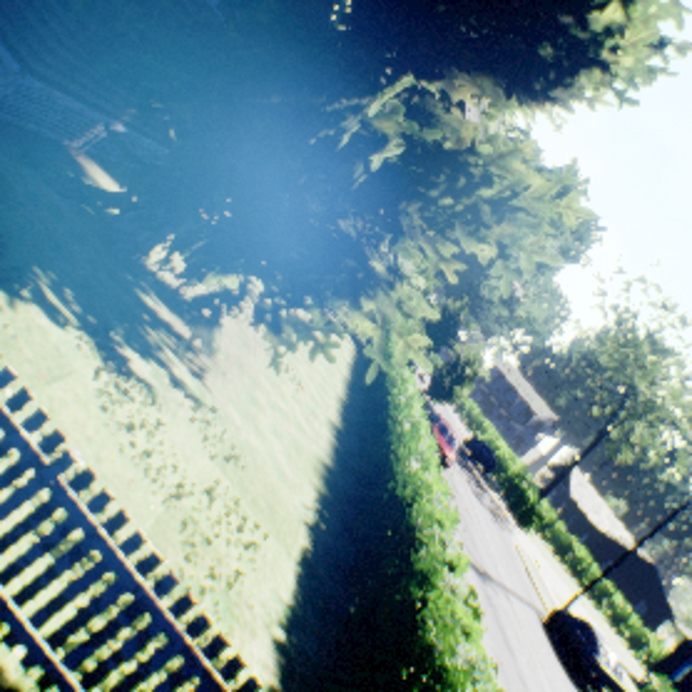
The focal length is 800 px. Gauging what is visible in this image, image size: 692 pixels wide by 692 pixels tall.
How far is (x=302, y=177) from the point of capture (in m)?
12.9

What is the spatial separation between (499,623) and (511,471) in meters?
44.4

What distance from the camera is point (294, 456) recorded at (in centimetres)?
1732

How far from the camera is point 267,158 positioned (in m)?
12.8

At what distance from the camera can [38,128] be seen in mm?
16689

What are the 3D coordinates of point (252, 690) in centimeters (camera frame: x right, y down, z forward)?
(-64, 244, 638)

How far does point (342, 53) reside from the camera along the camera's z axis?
15.7 metres

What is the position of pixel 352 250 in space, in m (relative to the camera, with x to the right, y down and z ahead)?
(0.16, -1.98, 15.60)

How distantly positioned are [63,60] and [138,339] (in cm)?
543

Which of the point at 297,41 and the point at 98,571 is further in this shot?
the point at 297,41

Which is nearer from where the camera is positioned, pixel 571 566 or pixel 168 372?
pixel 168 372

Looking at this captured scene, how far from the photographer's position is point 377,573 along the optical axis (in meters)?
13.8

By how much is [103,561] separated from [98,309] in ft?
23.8

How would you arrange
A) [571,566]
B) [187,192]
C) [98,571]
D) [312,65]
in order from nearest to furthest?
[98,571] < [312,65] < [187,192] < [571,566]

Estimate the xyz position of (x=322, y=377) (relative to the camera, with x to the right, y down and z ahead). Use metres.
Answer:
(-0.69, 0.82, 27.43)

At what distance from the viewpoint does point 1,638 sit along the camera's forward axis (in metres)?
6.41

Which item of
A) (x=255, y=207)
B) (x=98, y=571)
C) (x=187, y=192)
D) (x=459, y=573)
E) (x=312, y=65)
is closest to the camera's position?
(x=98, y=571)

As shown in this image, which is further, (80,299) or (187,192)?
(187,192)

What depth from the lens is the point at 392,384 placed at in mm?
30114

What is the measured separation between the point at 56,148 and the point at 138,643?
13.4 meters

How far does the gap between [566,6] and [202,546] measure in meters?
10.5

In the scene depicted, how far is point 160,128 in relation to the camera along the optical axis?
21328 mm

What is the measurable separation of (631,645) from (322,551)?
2630 inches
